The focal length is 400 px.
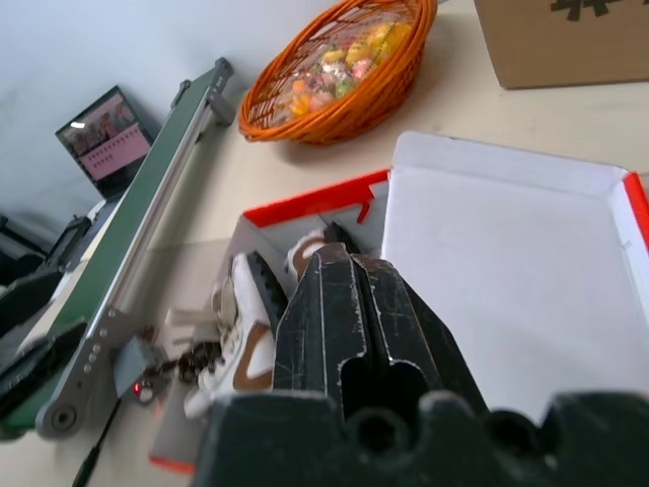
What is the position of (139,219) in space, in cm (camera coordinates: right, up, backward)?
(-23.2, 3.0, -50.9)

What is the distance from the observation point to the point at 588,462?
49 millimetres

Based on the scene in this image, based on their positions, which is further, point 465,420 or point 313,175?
point 313,175

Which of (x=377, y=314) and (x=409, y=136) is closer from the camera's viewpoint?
(x=377, y=314)

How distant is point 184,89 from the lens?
2.532 ft

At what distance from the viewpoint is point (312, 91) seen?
0.494 meters

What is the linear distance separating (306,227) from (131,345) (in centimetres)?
22.6

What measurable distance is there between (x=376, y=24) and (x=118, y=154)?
0.759m

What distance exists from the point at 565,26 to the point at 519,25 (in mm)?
34

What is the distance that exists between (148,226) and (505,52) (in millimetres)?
431

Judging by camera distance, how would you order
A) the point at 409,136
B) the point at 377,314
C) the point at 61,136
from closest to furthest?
the point at 377,314, the point at 409,136, the point at 61,136

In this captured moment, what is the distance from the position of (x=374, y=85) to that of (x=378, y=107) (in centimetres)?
3.9

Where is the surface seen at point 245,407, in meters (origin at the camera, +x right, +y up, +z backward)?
(-0.010, -0.022, -0.055)

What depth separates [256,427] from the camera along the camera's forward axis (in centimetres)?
5.2

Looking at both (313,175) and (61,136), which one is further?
(61,136)

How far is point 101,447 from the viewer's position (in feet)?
1.283

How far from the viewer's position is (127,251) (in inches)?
18.49

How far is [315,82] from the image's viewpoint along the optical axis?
0.498 metres

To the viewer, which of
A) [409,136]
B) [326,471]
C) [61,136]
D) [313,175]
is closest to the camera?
[326,471]

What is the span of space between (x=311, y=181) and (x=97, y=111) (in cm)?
74.3

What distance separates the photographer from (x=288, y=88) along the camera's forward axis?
553 mm

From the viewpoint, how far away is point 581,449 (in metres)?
0.050

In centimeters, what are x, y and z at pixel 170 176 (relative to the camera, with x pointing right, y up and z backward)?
(-21.0, 9.4, -55.8)
